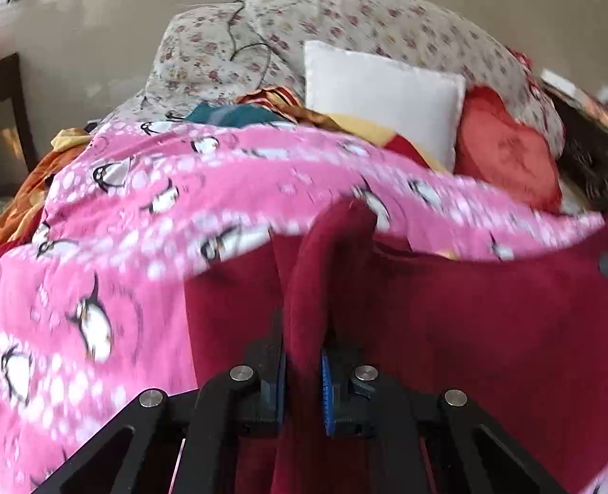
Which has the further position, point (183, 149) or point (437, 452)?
point (183, 149)

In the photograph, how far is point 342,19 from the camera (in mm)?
556

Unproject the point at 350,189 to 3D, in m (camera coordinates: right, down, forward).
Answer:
(0.041, -0.051, 0.253)

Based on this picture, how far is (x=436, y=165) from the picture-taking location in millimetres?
548

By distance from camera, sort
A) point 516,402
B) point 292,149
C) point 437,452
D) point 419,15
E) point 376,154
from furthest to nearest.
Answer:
point 419,15 > point 376,154 > point 292,149 > point 516,402 > point 437,452

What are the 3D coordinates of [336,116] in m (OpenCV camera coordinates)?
(0.066, -0.265, 0.550)

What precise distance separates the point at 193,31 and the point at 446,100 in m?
0.648

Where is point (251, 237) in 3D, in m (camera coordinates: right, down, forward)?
(-0.037, -0.007, 0.204)

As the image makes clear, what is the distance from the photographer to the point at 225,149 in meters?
0.320

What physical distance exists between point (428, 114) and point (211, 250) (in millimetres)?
593

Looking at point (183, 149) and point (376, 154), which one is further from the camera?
point (376, 154)

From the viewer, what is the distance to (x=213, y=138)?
13.86 inches

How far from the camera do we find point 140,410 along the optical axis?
0.191 feet

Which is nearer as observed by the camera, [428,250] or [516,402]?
[516,402]

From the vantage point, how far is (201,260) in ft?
0.618

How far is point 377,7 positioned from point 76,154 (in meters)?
0.763

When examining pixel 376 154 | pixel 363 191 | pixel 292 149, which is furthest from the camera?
pixel 376 154

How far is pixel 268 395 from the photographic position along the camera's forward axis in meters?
0.071

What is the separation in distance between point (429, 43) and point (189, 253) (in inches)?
30.89

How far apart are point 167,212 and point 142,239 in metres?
0.036

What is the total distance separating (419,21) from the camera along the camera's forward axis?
555mm

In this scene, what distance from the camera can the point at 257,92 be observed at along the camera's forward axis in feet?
1.843

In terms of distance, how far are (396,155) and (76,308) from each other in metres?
0.406
